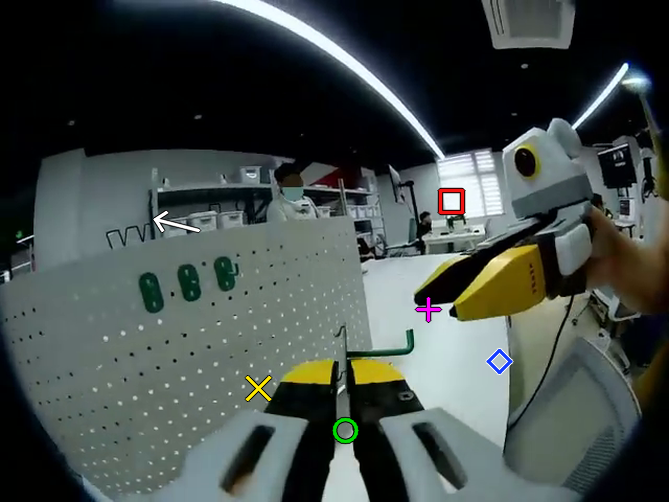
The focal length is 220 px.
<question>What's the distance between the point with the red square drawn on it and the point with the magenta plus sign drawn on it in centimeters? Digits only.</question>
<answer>530.1</answer>
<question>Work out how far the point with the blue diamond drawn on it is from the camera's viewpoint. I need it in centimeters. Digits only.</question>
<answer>36.7</answer>
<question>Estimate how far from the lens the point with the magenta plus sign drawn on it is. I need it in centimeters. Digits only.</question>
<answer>77.3</answer>
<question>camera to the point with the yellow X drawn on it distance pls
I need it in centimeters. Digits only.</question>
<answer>27.2</answer>
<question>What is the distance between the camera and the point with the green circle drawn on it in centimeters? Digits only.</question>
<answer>30.5</answer>
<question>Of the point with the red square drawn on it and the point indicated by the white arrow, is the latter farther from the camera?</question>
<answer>Nope.</answer>
